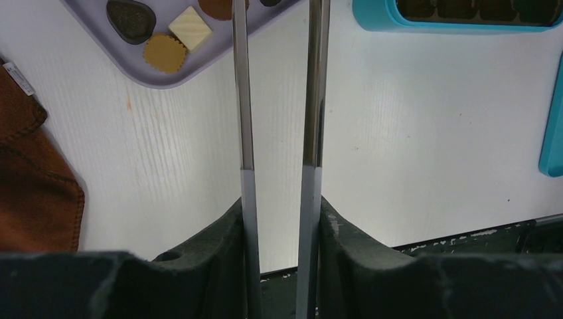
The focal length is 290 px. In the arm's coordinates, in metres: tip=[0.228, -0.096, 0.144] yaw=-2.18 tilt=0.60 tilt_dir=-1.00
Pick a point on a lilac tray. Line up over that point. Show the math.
Lilac tray: at (214, 46)
Spot straight below the gripper: (247, 135)
Gap right in the picture ≈ -0.025 m
Gap up in the picture ≈ 0.078 m
Picture right, in the arm's axes = (cos(yaw), sin(yaw)) = (cos(-2.18), sin(-2.18)) = (-0.572, -0.820)
Picture up, in the arm's axes = (-sin(yaw), cos(yaw)) = (0.820, -0.572)
Move = gap right · picture right + gap up · picture up = -0.025 · (-0.572, -0.820) + 0.078 · (0.820, -0.572) = (0.078, -0.024) m
Goal = tip + move = (0.228, -0.096) + (0.078, -0.024) = (0.306, -0.120) m
Distance to move = √(0.078² + (-0.024)²) = 0.082 m
Lined up already (within 0.02 m)? 0.082 ≥ 0.02, so no
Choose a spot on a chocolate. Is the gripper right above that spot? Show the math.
Chocolate: at (131, 16)
Spot straight below the gripper: (247, 135)
Gap right in the picture ≈ -0.080 m
Gap up in the picture ≈ 0.098 m
Picture right, in the arm's axes = (cos(yaw), sin(yaw)) = (cos(-2.18), sin(-2.18)) = (-0.572, -0.820)
Picture up, in the arm's axes = (-sin(yaw), cos(yaw)) = (0.820, -0.572)
Move = gap right · picture right + gap up · picture up = -0.080 · (-0.572, -0.820) + 0.098 · (0.820, -0.572) = (0.126, 0.010) m
Goal = tip + move = (0.228, -0.096) + (0.126, 0.010) = (0.354, -0.086) m
Distance to move = √(0.126² + 0.010²) = 0.126 m
Lined up (within 0.02 m)? 0.126 ≥ 0.02, so no
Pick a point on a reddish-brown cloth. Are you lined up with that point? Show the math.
Reddish-brown cloth: at (42, 194)
Spot straight below the gripper: (247, 135)
Gap right in the picture ≈ -0.170 m
Gap up in the picture ≈ -0.032 m
Picture right, in the arm's axes = (cos(yaw), sin(yaw)) = (cos(-2.18), sin(-2.18)) = (-0.572, -0.820)
Picture up, in the arm's axes = (-sin(yaw), cos(yaw)) = (0.820, -0.572)
Move = gap right · picture right + gap up · picture up = -0.170 · (-0.572, -0.820) + (-0.032) · (0.820, -0.572) = (0.071, 0.158) m
Goal = tip + move = (0.228, -0.096) + (0.071, 0.158) = (0.299, 0.062) m
Distance to move = √(0.071² + 0.158²) = 0.173 m
Lined up (within 0.02 m)? 0.173 ≥ 0.02, so no
